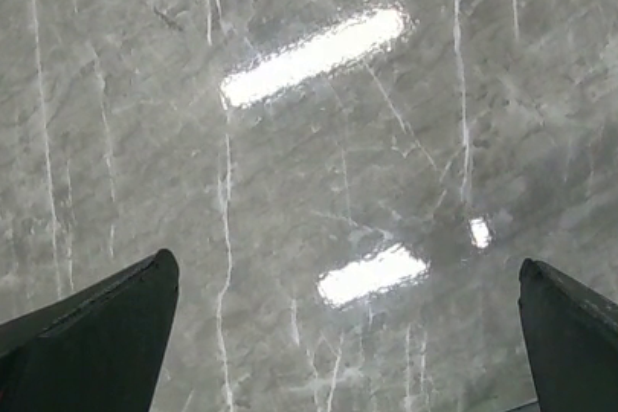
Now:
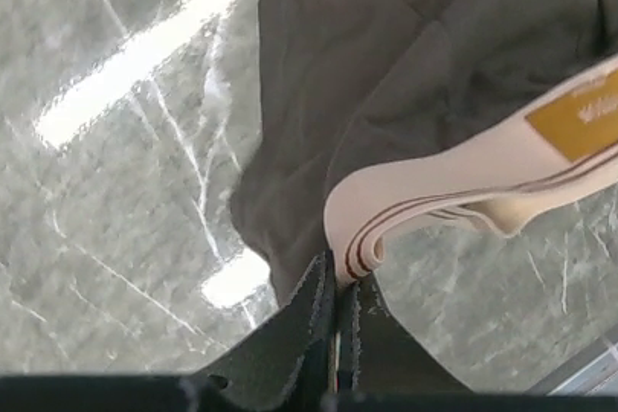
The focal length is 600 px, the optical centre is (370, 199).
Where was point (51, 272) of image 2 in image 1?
[292, 19]
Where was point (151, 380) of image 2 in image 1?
on the gripper
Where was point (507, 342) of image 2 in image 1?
out of view
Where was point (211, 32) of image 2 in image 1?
out of view
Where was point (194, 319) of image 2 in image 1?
[409, 115]
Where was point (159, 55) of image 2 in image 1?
out of view
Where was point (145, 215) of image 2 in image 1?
out of view
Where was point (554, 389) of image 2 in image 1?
on the gripper
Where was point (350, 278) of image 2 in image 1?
on the gripper
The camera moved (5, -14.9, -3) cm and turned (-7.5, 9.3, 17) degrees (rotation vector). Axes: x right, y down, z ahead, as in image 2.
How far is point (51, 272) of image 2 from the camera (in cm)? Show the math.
Same point in image 1: (292, 19)
Lens distortion: small
Corrected for the turn = (292, 19) rotated by (7.5, -9.3, -17) degrees = (118, -30)
Shift in y = -30 - 272 = -302 px
Pixels from centre = -30 - 199 = -229 px
Depth = (focal length * move down - pixels from centre * move ahead) / shift = (600 * (-14.9) - (-229) * (-3)) / (-302) = (-8940 - 687) / (-302) = -9627 / (-302) = 31.9 cm
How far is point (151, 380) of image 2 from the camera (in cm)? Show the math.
Same point in image 1: it moves with the camera, so can't triangulate
Depth ~ 3.4 cm
